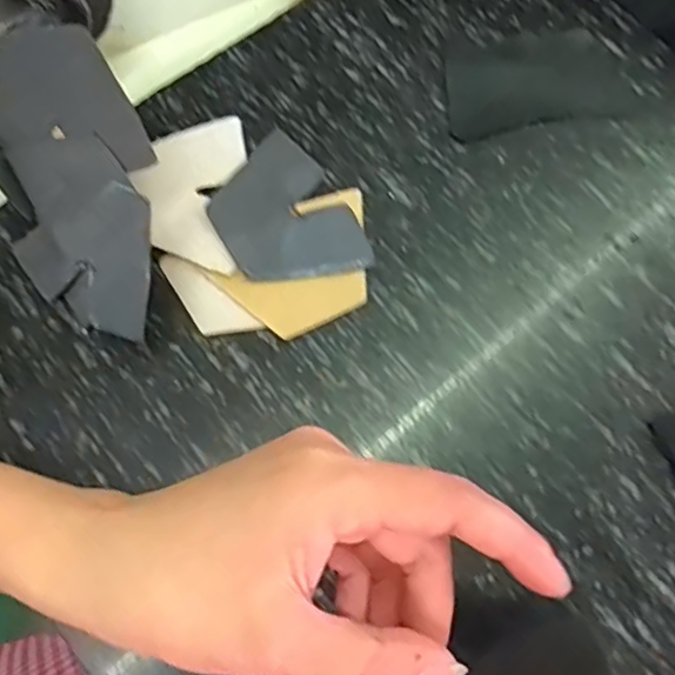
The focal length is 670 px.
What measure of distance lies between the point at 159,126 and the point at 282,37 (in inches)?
3.28

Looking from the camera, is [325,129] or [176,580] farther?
[325,129]

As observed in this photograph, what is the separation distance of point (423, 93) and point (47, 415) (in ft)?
0.778

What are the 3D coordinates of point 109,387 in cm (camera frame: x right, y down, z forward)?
(-9.8, 2.1, 28.8)

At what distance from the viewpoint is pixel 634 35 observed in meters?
0.358

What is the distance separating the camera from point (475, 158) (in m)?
0.331

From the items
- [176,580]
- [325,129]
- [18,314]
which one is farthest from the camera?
[325,129]

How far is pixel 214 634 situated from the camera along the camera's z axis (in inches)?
7.07

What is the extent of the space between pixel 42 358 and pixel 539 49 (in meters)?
0.291

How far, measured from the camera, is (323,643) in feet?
0.602

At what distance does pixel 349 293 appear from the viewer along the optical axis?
0.302 meters

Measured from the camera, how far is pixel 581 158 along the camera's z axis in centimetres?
33.2

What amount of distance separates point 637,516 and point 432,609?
0.117 metres

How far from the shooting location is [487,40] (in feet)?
1.169

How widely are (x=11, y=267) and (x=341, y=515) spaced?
210 millimetres

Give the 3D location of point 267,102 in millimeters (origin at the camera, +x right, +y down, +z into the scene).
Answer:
(-35, -119, 341)

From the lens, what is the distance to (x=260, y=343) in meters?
0.295

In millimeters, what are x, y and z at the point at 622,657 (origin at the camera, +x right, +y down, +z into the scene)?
(109, 122, 253)

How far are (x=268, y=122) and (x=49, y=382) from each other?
0.527ft

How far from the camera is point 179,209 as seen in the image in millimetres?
308

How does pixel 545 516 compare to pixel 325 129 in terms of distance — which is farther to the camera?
pixel 325 129

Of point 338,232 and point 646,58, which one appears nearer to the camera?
point 338,232

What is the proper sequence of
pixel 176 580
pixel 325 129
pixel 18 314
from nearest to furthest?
pixel 176 580, pixel 18 314, pixel 325 129
